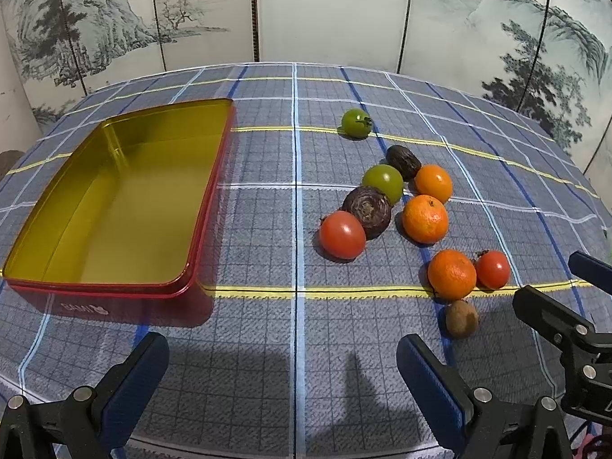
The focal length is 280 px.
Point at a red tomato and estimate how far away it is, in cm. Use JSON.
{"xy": [341, 233], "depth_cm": 18.1}
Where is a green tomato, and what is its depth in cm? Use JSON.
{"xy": [381, 176], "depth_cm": 21.0}
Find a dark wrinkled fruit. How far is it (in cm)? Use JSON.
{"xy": [366, 202], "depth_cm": 20.1}
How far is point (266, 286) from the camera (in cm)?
18.7
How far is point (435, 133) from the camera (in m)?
0.330
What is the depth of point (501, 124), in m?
0.404
